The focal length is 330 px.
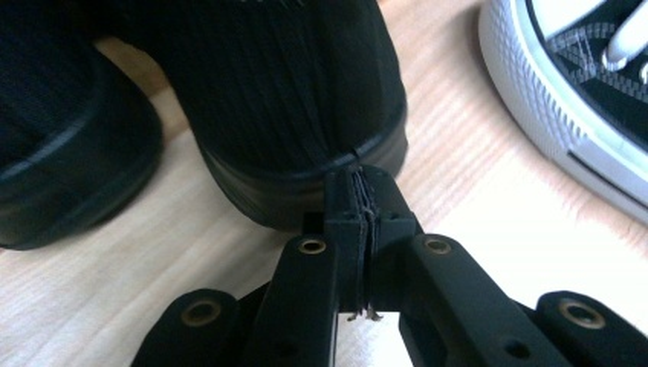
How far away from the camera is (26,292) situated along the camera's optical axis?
0.140 meters

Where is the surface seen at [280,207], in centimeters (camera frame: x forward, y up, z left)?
(11.6, -0.8, 1.5)

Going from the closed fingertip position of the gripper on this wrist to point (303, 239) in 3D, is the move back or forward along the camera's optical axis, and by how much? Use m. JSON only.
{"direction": "back", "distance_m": 0.037}

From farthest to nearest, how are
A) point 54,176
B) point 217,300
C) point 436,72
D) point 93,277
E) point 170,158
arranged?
point 436,72 > point 170,158 > point 93,277 > point 54,176 > point 217,300

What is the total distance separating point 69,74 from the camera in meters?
0.108

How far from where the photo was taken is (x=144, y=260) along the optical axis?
5.77 inches

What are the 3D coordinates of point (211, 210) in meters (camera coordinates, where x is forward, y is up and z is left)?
(0.157, -0.012, 0.053)

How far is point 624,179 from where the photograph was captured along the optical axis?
0.152 meters

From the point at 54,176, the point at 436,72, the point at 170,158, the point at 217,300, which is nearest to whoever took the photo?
the point at 217,300

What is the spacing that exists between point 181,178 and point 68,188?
5.1 centimetres

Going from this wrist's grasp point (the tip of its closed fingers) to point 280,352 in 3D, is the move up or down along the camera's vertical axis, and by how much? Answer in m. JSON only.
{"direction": "down", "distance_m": 0.018}

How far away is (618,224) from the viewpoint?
16.1cm

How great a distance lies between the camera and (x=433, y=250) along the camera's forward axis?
0.073 m

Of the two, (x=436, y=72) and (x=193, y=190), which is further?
(x=436, y=72)

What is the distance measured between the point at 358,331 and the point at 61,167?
0.415 ft

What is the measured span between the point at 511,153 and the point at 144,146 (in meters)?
0.177

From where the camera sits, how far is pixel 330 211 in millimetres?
82

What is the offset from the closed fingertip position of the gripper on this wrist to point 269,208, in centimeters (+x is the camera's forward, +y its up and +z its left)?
(0.7, -0.2, 2.9)

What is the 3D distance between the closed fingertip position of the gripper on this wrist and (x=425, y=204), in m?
0.062

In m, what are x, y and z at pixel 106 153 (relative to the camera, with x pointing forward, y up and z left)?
(0.120, 0.011, 0.080)

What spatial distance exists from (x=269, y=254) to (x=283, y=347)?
0.102 m

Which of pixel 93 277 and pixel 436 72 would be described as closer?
pixel 93 277

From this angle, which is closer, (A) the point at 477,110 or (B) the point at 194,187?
(B) the point at 194,187

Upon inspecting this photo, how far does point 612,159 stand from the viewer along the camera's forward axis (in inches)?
5.95

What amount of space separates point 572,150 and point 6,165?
0.741 ft

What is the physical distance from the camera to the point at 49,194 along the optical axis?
0.367 ft

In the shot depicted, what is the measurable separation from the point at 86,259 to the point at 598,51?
0.247m
